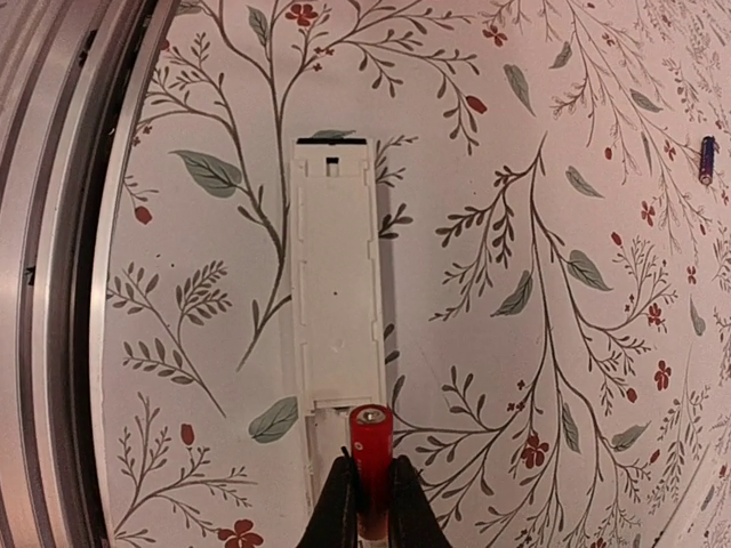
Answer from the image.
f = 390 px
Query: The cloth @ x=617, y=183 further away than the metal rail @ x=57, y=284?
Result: yes
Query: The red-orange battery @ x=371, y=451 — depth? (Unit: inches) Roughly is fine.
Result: around 3in
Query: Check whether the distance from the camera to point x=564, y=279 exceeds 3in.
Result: yes
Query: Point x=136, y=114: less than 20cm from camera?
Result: yes
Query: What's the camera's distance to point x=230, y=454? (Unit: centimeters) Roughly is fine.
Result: around 13cm
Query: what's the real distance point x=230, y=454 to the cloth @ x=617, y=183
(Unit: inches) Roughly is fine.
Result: around 9in
